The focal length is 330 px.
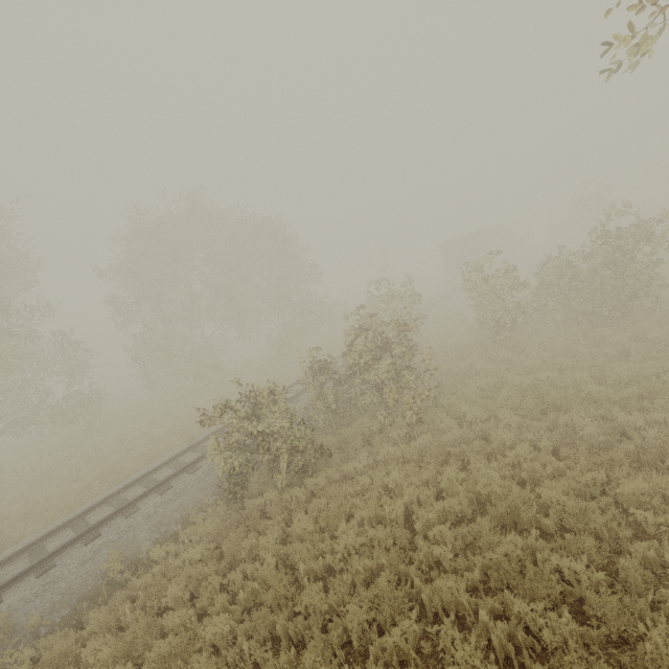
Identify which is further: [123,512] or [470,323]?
[470,323]

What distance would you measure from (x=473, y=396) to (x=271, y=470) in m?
6.90

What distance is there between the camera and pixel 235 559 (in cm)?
778

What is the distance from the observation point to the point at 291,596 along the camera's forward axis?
596cm

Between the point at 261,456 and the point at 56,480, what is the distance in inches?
517

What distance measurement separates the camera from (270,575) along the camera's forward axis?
6383mm

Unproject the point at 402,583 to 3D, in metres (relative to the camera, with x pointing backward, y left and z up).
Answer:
(-5.36, -1.10, -4.00)

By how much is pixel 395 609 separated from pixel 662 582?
12.1 feet

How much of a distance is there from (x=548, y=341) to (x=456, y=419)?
5.97 m

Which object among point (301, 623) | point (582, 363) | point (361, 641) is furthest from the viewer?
point (582, 363)

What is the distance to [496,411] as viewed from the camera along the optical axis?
32.6ft

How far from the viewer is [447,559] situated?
20.0 ft

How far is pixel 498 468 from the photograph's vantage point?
7.57 metres

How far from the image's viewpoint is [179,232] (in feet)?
85.9

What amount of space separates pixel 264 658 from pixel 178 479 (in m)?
7.42

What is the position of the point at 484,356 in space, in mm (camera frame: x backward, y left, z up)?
(-15188, -6811, -1020)

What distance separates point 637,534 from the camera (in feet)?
18.3

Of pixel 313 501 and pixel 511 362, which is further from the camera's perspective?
pixel 511 362

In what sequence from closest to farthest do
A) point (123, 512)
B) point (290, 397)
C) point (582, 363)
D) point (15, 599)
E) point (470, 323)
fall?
point (15, 599), point (123, 512), point (582, 363), point (290, 397), point (470, 323)

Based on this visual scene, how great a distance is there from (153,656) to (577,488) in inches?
322

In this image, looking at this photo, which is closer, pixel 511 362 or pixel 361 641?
pixel 361 641

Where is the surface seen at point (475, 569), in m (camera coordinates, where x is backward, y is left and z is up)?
(-5.57, -2.34, -3.91)

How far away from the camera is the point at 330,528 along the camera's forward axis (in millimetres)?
7582
